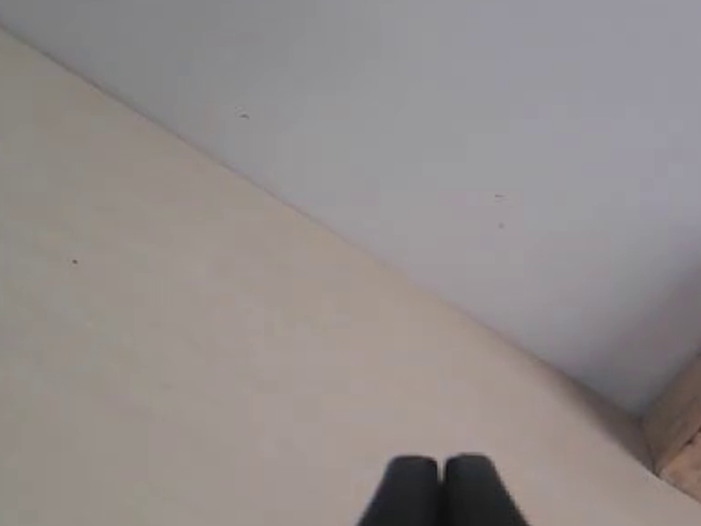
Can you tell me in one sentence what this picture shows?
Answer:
The dark tips of a gripper are seen at the bottom edge, in front of a mostly bare, pale beige surface that meets a greyish-white one, with a bit of brown, wood-like material at the right.
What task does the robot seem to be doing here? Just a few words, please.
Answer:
No clear task visible
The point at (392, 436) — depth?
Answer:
51.9 cm
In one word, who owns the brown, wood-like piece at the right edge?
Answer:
Unknown
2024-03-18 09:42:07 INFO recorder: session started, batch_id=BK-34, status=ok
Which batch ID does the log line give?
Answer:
The batch ID in the log line is BK-34.
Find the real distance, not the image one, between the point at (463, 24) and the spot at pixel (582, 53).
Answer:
8.5 cm
